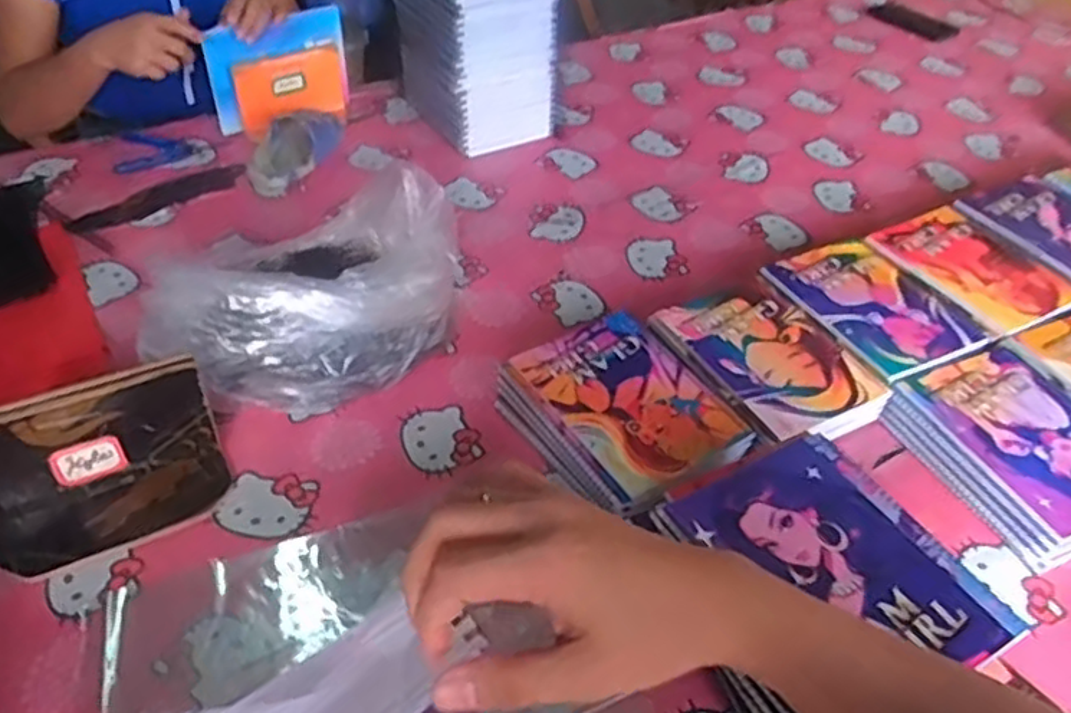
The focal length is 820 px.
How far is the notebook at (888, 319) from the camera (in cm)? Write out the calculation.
Opposite edges: (760, 270), (989, 338)
Physical span ≈ 26.2 cm
Span in the image = √((989 - 760)² + (338 - 270)²) = 239 px
Depth = focal length · physical span / span in the image = 820 · 26.2 / 239 = 89.9 cm
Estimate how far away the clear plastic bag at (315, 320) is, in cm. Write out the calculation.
Opposite edges: (141, 359), (456, 224)
Physical span ≈ 35.8 cm
Span in the image = √((456 - 141)² + (359 - 224)²) = 343 px
Depth = focal length · physical span / span in the image = 820 · 35.8 / 343 = 85.6 cm
